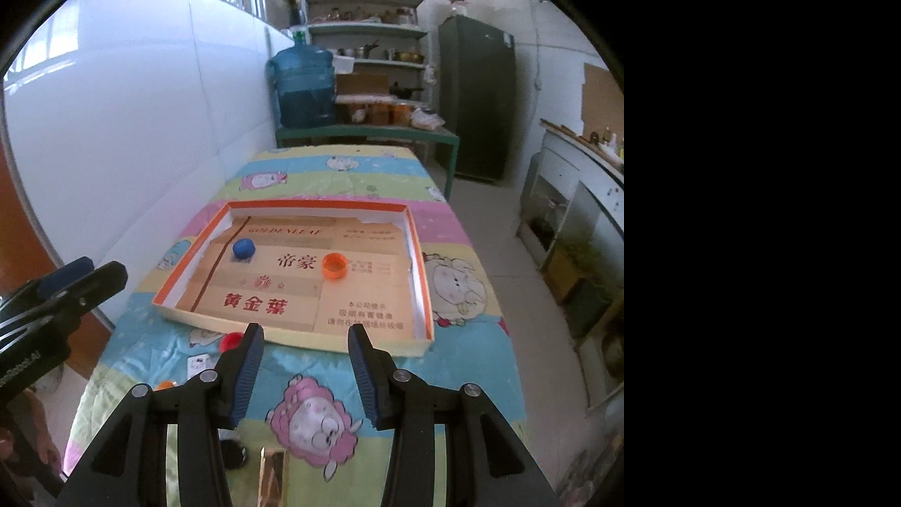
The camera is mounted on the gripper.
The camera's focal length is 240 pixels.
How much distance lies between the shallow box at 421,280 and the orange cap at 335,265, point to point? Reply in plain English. My estimate is 10.3 centimeters.
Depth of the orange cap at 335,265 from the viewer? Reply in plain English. The camera is 28.7 centimeters from the orange cap at 335,265.
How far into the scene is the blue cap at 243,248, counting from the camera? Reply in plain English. Depth: 31.0 centimeters.
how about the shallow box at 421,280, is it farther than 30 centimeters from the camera No
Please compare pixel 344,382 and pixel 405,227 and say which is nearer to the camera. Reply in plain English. Pixel 344,382 is in front.
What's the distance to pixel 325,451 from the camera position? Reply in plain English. It's 14.9 centimeters away.
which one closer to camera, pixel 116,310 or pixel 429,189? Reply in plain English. Pixel 116,310 is the nearer one.
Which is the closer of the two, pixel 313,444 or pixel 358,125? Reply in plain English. Going with pixel 313,444.
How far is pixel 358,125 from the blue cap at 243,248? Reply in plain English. That's roughly 86.5 centimeters.
